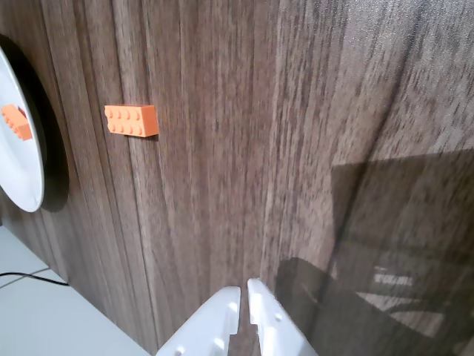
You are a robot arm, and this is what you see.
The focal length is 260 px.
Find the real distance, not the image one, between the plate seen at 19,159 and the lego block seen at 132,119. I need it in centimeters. Approx. 25.2 centimetres.
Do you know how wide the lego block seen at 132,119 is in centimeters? Approx. 1.8 centimetres.
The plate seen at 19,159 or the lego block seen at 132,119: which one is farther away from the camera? The plate.
